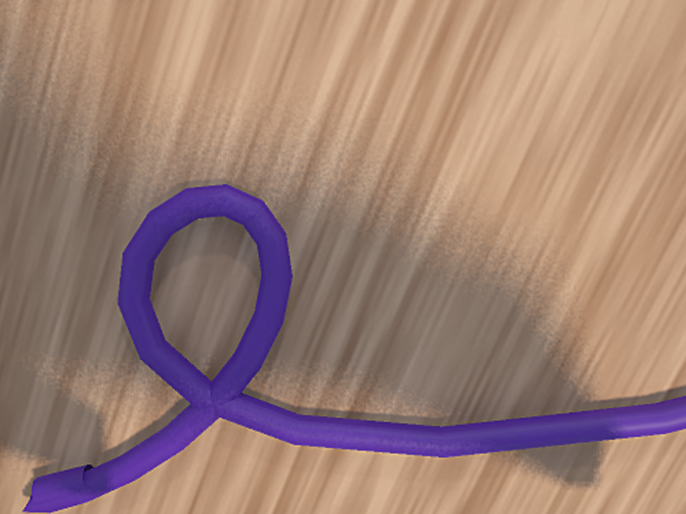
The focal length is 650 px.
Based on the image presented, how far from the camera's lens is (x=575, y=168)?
0.393 ft

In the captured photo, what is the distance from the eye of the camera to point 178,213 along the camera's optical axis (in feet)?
0.386

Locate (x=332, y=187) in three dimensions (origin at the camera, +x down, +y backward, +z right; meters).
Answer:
(-0.013, -0.122, -0.002)

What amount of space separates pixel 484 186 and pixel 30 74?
0.085 m

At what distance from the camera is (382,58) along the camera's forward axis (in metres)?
0.115

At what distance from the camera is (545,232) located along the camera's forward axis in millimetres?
124

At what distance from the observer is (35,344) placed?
13.2cm

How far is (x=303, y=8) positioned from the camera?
0.113 m

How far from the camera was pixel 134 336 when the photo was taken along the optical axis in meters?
0.125

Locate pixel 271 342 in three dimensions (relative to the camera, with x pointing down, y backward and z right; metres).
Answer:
(0.016, -0.126, -0.014)

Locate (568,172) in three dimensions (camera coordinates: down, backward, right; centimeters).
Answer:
(-1.6, -12.0, 4.2)

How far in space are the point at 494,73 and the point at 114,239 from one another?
0.254 ft

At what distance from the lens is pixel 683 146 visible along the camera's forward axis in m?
0.118

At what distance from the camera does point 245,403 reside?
0.130m

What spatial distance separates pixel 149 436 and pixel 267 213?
56mm
